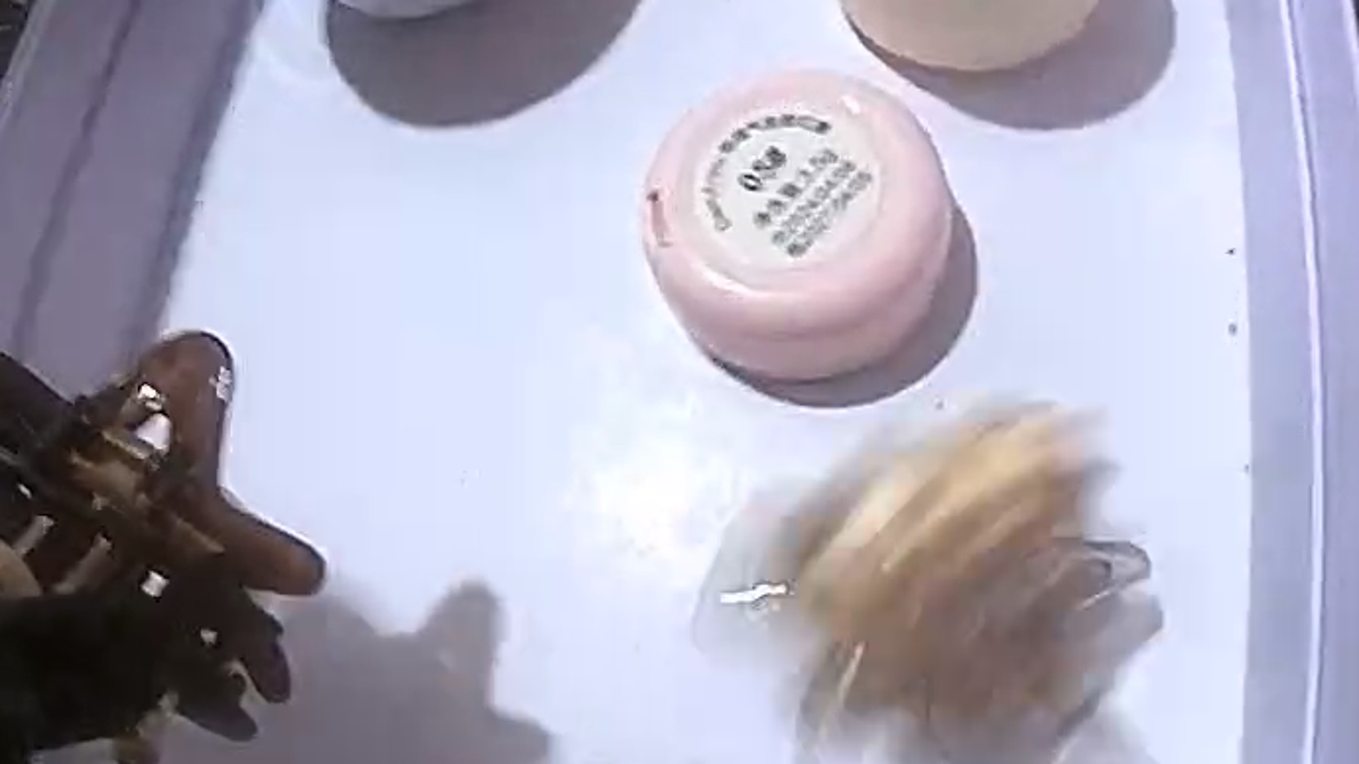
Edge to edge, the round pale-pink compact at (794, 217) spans 4.8 cm.
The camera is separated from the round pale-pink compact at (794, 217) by 18.4 cm.
